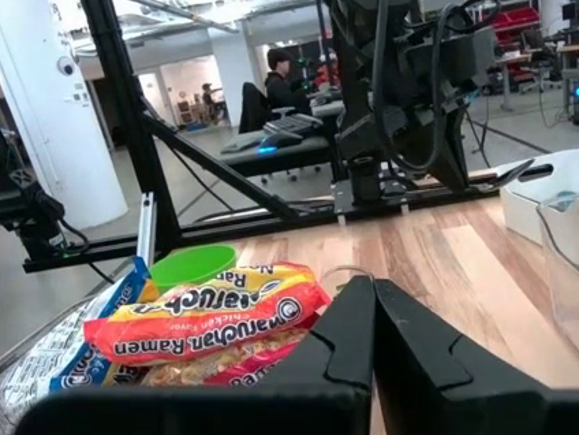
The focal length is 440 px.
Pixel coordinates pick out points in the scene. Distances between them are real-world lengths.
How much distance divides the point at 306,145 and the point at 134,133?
1.907 feet

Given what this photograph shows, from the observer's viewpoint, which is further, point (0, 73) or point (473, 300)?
point (0, 73)

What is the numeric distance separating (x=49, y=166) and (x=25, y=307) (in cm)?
125.7

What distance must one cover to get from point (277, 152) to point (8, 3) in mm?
3402

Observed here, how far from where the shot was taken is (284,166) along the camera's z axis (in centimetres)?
126.5

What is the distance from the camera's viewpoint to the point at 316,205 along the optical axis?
2.722ft

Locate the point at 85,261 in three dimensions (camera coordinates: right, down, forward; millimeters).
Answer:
(-375, 82, 860)

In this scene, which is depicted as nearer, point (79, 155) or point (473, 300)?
point (473, 300)

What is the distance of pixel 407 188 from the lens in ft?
2.554

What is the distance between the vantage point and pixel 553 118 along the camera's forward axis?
15.803ft

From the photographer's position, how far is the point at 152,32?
5006mm

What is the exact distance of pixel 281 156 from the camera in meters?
1.259

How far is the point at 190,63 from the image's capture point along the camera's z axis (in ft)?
16.680

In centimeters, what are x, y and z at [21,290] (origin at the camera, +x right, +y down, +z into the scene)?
(-190.5, 52.3, 335.1)

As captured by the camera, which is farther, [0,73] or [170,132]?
[0,73]

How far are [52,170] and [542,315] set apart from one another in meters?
4.048

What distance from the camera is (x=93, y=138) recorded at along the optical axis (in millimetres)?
3874

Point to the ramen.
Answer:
(210, 320)
